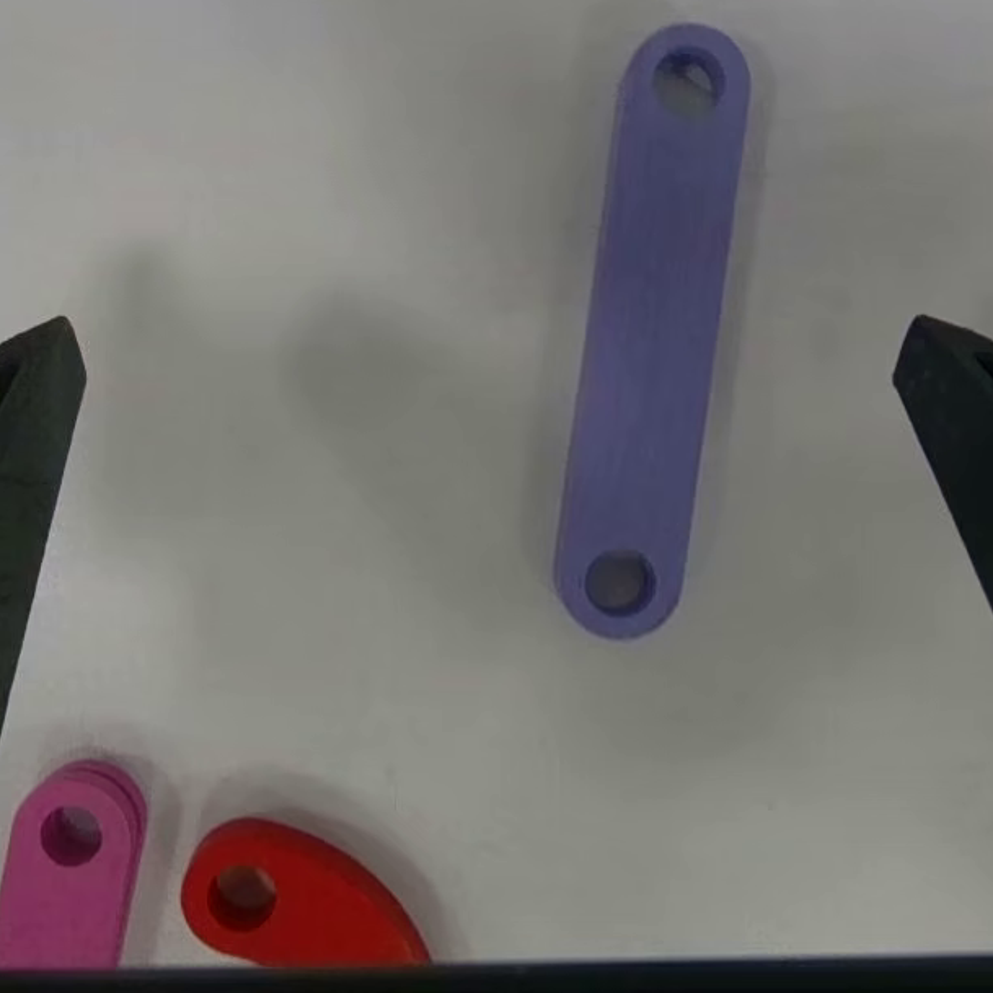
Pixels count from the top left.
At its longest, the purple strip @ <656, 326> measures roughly 87 mm.
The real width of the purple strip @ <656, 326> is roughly 19 mm.
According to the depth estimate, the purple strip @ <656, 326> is 148 mm from the camera.
